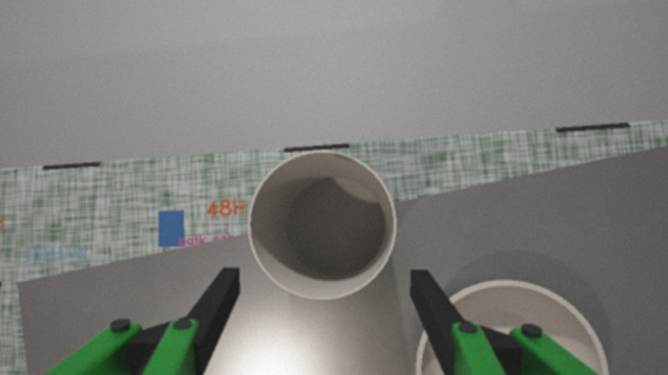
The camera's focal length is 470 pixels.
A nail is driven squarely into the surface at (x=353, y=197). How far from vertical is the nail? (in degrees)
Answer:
About 0°.
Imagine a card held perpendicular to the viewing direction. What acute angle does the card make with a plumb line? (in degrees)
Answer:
About 83°.
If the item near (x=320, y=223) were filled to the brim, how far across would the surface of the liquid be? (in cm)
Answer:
About 8 cm.
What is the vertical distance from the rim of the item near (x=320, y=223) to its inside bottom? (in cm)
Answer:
About 10 cm.
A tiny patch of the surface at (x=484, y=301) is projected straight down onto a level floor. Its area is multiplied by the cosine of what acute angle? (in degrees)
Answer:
About 45°.
